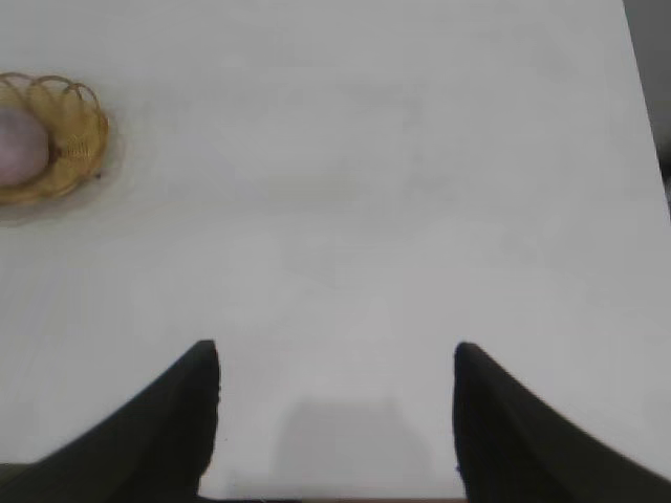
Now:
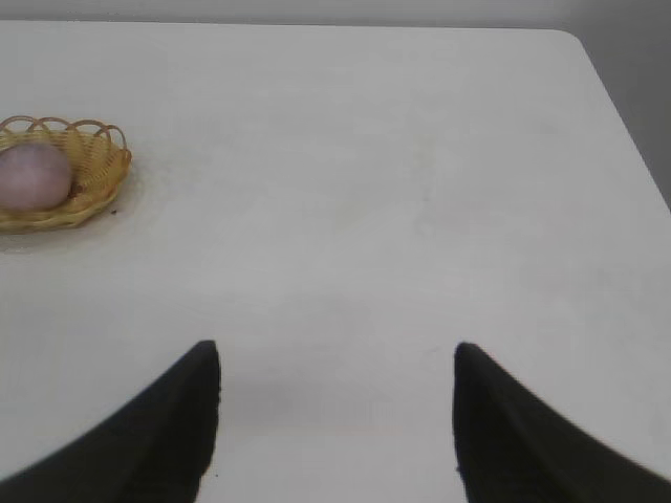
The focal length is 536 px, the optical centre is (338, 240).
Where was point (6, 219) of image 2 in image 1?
out of view
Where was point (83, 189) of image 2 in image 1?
[62, 152]
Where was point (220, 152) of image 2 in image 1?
[199, 98]
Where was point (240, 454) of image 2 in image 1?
[239, 427]
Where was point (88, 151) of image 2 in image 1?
[59, 109]
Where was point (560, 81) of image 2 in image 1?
out of view
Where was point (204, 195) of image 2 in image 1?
[187, 155]
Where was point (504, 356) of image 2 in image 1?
[469, 335]
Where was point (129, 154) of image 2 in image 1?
[104, 119]
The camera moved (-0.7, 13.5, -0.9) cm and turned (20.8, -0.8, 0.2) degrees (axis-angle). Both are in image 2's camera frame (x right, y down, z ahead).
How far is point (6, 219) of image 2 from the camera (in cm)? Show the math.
Match in image 1: out of view, so can't triangulate
Depth ≈ 41.2 cm
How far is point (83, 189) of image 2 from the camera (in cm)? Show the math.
Match in image 1: (62, 152)
Lens distortion: small
Without the rotation = (62, 152) rotated by (-20.8, 0.8, -0.2) degrees = (70, 350)
Shift in y = 350 - 189 = 161 px
Pixels from centre = 350 - 240 = 110 px
Depth = (focal length · move down - pixels from centre · move ahead) / shift = (536 · 13.5 - 110 · (-0.9)) / 161 = (7236 - (-99)) / 161 = 7335 / 161 = 45.6 cm
